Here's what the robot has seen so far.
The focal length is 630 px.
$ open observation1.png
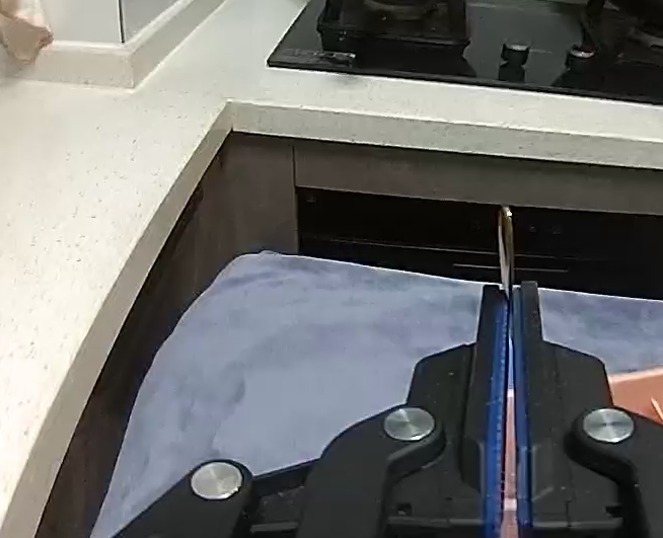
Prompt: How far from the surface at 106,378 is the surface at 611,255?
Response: around 66.6 centimeters

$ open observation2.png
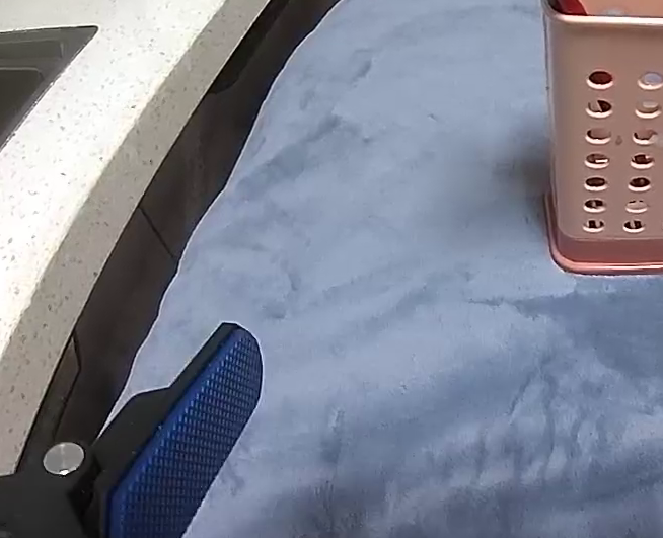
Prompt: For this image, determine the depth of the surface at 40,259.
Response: around 32.4 centimeters

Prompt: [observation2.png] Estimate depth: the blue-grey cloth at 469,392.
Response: around 27.3 centimeters

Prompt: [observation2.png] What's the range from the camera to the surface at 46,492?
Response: around 7.5 centimeters

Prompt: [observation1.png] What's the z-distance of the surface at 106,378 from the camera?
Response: around 50.5 centimeters

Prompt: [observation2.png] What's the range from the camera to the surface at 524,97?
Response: around 37.6 centimeters

